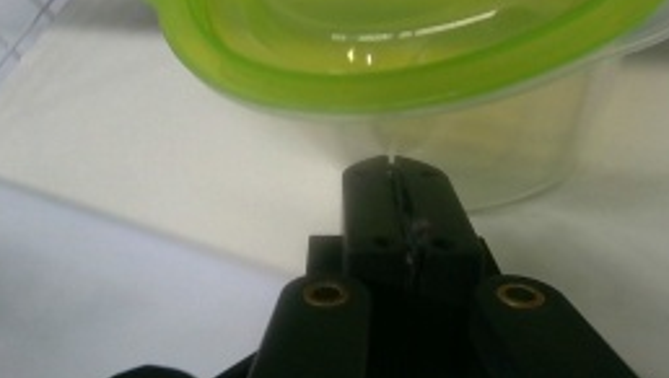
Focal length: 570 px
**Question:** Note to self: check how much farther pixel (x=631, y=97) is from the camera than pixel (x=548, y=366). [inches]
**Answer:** Estimated 3.0 inches.

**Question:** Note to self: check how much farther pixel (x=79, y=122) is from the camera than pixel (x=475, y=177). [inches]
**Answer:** Estimated 3.4 inches.

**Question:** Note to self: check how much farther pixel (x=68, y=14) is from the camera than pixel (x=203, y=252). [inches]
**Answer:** Estimated 3.3 inches.

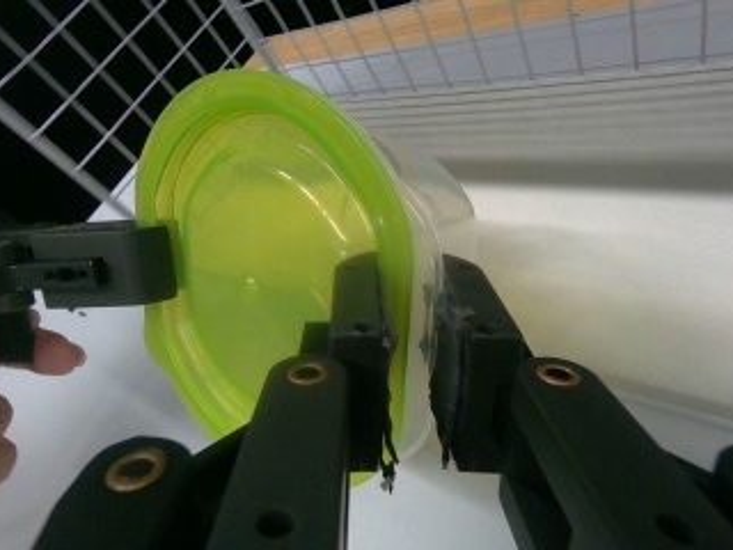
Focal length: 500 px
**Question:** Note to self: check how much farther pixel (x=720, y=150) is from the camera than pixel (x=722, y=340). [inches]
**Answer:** Estimated 1.5 inches.

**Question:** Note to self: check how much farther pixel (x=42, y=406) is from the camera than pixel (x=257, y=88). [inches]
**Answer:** Estimated 8.5 inches.

